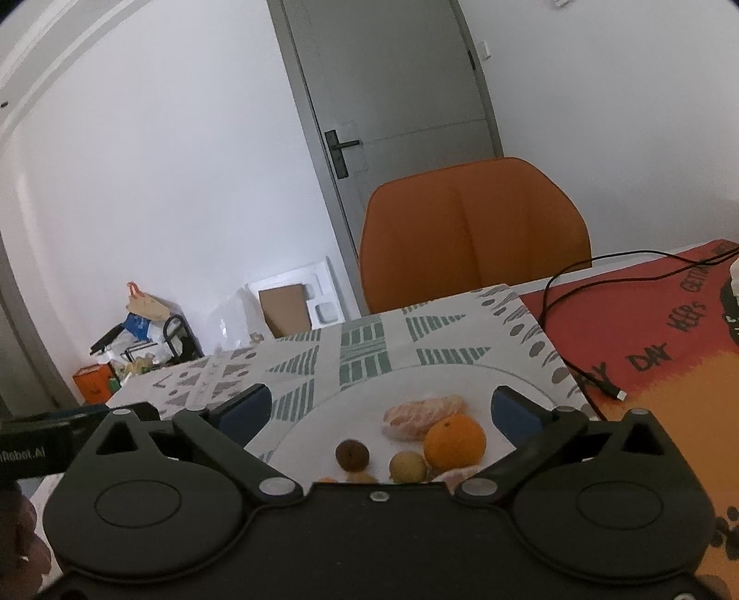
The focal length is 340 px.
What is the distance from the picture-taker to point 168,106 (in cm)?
133.6

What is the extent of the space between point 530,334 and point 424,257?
38.3cm

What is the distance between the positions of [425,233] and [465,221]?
9.9 centimetres

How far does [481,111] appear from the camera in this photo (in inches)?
55.72

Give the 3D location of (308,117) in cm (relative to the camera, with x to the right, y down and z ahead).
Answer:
(-33.1, -88.0, 141.1)

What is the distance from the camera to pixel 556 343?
0.328m

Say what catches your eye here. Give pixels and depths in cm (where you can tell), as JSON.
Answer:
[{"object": "plate", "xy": [522, 376]}, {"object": "orange", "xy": [455, 443], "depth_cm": 20.7}]

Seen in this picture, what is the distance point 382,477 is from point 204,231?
1749mm

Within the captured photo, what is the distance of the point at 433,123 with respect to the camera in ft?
4.732

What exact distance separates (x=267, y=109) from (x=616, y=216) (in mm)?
1520

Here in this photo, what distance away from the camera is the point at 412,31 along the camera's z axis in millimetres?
1249

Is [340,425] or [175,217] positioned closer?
[340,425]

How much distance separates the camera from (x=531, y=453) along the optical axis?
0.066 metres

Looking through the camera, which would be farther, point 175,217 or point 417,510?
point 175,217

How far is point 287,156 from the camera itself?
58.89 inches

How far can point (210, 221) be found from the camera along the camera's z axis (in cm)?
160.4

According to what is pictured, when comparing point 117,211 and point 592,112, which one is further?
point 117,211

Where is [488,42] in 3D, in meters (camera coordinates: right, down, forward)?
(0.470, -1.142, 1.113)
